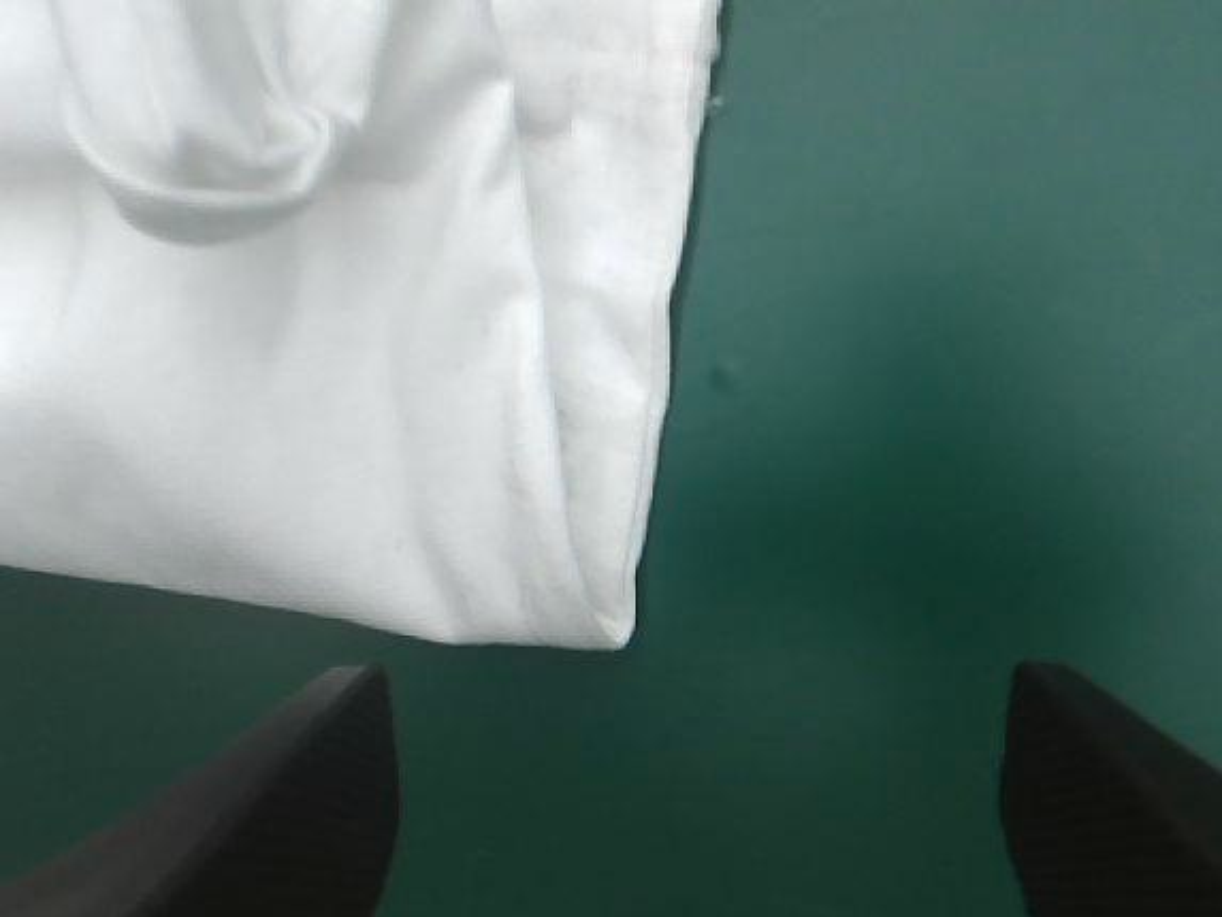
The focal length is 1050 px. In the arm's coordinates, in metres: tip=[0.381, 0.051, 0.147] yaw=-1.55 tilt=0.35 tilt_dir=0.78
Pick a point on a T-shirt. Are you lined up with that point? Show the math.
T-shirt: pixel (318, 363)
Where the gripper would land: (782, 596)
Gap right in the image: about -0.084 m
Gap up in the image: about 0.041 m
Image right, in the arm's axes = (cos(yaw), sin(yaw)) = (cos(-1.55), sin(-1.55)) = (0.021, -1.000)
Image up, in the arm's axes = (-sin(yaw), cos(yaw)) = (1.000, 0.021)
Move = gap right * image right + gap up * image up = -0.084 * (0.021, -1.000) + 0.041 * (1.000, 0.021) = (0.039, 0.085) m
Target = tip + move = (0.381, 0.051) + (0.039, 0.085) = (0.420, 0.136) m
Distance to move = sqrt(0.039^2 + 0.085^2) = 0.094 m
Lined up (within 0.02 m)? 0.094 >= 0.02, so no
